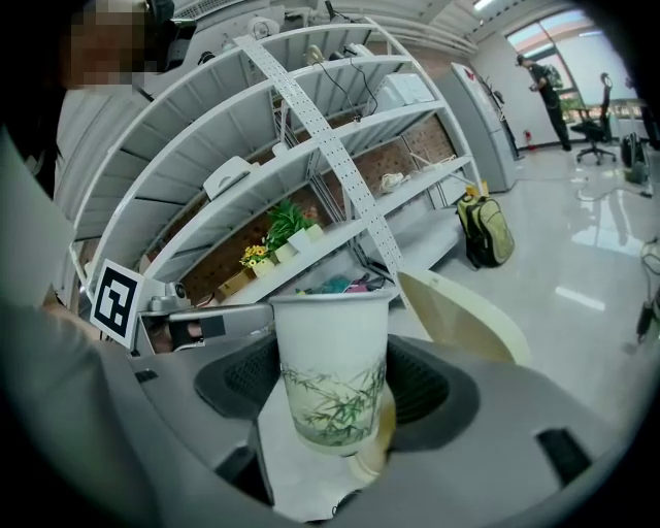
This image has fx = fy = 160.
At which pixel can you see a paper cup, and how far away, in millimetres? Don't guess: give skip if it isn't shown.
(333, 370), 65 mm

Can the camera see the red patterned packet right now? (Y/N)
N

